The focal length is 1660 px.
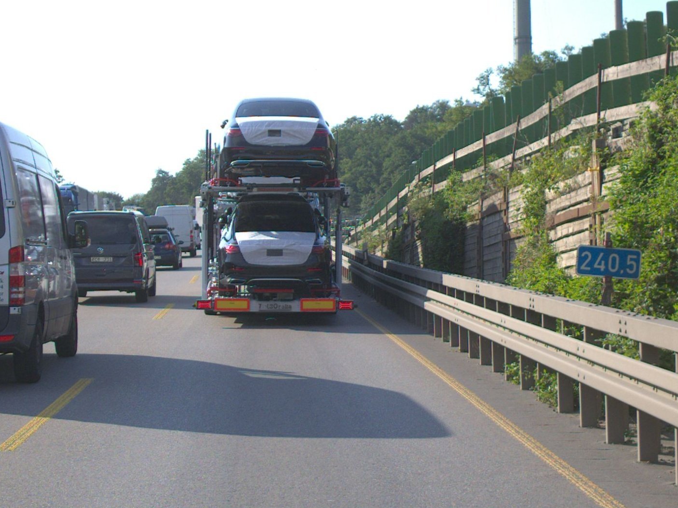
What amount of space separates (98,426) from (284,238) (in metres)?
13.3

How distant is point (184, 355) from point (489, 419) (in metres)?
7.54

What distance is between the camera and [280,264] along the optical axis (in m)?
25.8

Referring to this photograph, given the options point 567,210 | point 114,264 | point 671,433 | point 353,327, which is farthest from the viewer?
point 114,264

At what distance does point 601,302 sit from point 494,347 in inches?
177

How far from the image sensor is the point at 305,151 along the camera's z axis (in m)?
26.0

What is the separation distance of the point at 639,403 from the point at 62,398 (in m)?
6.13

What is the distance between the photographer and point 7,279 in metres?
15.0

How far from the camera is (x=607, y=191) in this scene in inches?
728

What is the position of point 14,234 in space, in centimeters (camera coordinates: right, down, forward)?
(-296, -18, 1506)

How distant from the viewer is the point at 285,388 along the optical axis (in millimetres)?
16110

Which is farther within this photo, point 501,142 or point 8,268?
point 501,142

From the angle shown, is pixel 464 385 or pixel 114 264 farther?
pixel 114 264

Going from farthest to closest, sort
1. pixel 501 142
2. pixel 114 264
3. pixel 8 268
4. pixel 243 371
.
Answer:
pixel 114 264
pixel 501 142
pixel 243 371
pixel 8 268

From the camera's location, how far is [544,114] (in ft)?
86.8

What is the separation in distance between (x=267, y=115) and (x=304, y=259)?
2.33m

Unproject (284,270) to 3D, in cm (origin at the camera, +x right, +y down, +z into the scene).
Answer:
(-92, 28, 2784)

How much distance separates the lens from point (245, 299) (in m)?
26.1

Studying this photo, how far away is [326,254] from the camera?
86.0 ft

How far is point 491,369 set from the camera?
1824 cm

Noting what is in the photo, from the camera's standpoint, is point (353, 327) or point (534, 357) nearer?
point (534, 357)

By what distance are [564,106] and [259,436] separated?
1090 cm

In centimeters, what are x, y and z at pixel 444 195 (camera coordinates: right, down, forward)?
(222, -124, 3503)
